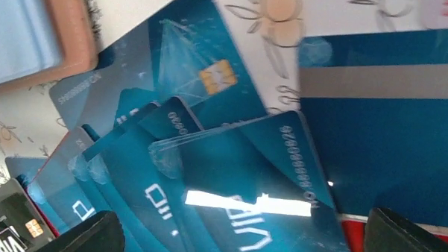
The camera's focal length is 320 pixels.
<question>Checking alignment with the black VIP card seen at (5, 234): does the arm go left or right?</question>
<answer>Left</answer>
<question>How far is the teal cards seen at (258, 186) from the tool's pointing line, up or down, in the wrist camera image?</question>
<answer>0.2 in up</answer>
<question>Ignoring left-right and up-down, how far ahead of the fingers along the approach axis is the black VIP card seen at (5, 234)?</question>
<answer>2.1 in</answer>
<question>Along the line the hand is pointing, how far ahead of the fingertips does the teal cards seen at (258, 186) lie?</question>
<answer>0.5 in</answer>
